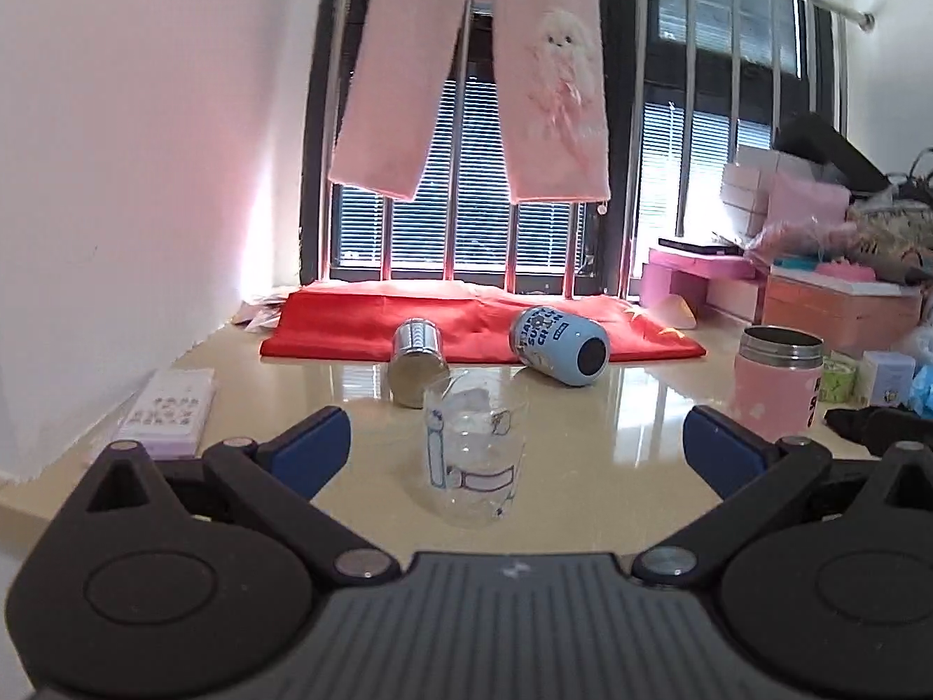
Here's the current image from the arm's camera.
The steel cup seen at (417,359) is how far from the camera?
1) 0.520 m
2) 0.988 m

1) 0.520 m

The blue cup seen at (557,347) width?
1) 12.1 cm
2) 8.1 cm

2) 8.1 cm

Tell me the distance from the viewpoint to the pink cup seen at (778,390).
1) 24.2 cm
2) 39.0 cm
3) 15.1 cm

2) 39.0 cm

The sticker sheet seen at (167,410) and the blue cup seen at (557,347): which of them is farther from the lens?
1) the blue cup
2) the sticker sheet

1) the blue cup

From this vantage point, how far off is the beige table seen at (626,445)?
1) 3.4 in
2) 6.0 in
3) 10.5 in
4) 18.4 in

4) 18.4 in

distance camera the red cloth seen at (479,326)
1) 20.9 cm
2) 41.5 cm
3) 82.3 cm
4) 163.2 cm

3) 82.3 cm

